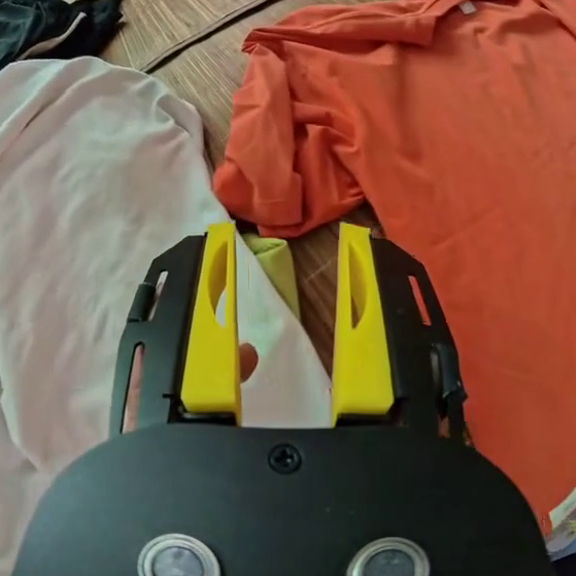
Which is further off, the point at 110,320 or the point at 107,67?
the point at 107,67
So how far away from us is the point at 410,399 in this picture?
roughly 0.068 metres
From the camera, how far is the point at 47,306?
roughly 0.154 metres
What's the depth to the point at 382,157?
roughly 0.248 metres
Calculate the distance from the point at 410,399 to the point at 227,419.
roughly 0.045 metres
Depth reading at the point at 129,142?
roughly 0.211 metres
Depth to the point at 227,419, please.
roughly 0.068 metres
